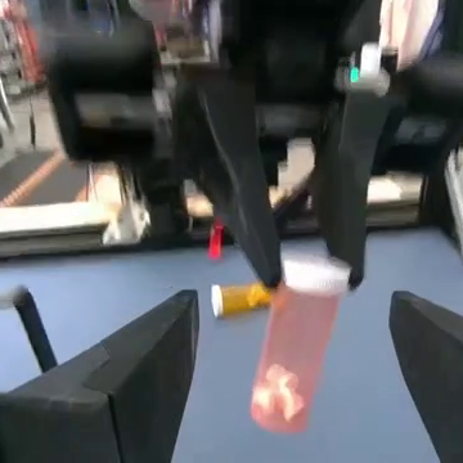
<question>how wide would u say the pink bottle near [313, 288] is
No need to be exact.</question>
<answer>That'd be about 2 cm.</answer>
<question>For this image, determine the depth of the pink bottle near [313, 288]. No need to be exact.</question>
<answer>I'd say 14 cm.</answer>
